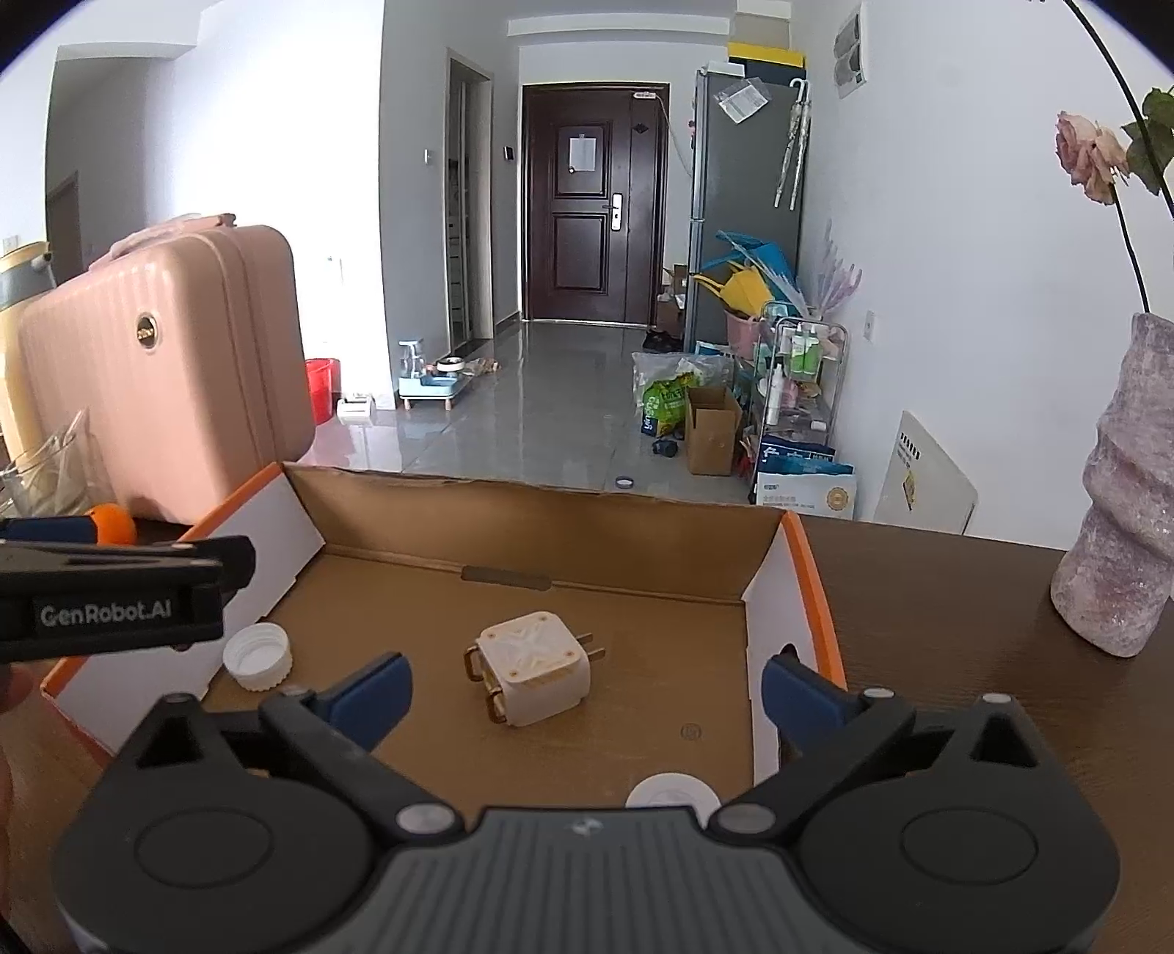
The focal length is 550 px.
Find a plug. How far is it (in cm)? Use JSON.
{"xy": [533, 668], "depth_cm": 23.7}
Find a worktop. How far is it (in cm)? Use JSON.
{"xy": [954, 661], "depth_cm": 28.0}
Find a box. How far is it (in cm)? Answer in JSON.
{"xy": [797, 580], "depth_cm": 24.6}
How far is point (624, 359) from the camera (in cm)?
351.2
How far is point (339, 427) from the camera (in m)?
2.588
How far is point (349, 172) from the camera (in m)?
2.002
